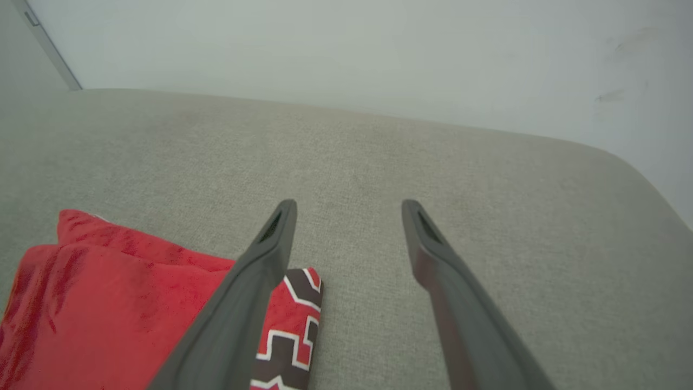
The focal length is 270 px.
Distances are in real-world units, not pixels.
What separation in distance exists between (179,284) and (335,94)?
20.58 inches

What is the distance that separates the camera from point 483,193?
29.7 cm

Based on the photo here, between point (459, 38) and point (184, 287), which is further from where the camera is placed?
point (459, 38)

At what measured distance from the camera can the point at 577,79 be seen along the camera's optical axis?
1.594 feet

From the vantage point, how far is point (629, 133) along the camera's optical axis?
1.708 feet

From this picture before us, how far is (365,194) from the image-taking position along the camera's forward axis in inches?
11.33

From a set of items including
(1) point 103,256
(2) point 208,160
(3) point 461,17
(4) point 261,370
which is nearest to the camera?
(4) point 261,370

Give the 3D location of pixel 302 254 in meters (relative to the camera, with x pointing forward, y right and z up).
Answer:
(0.235, -0.038, -0.056)

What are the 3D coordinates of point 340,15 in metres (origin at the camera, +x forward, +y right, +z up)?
(0.506, -0.009, 0.339)

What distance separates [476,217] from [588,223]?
12.5 cm

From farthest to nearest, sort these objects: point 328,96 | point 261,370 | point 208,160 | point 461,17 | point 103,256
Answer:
point 328,96, point 461,17, point 208,160, point 103,256, point 261,370

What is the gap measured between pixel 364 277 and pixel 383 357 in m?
0.059

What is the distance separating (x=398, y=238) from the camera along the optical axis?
247mm

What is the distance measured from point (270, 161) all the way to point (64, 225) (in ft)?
0.628

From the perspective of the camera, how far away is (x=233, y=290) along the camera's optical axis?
0.068m

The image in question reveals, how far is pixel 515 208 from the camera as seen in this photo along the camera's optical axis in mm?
283

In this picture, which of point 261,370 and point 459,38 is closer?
point 261,370

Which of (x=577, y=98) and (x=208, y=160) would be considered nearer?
(x=208, y=160)

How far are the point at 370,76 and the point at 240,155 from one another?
0.360 meters

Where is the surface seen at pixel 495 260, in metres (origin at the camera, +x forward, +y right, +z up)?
(0.236, 0.134, -0.061)

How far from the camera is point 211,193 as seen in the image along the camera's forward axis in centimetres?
28.5

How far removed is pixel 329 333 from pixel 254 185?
176 mm

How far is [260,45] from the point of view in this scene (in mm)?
581
